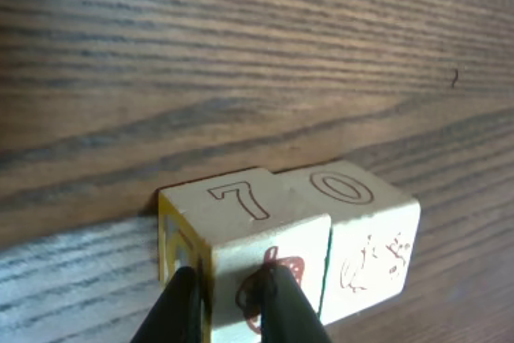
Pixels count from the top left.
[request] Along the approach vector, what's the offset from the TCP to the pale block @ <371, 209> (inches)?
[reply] 0.8 in
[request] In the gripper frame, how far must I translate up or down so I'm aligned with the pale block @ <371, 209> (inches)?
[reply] up by 0.3 in
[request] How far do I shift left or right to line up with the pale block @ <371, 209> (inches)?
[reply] right by 1.4 in
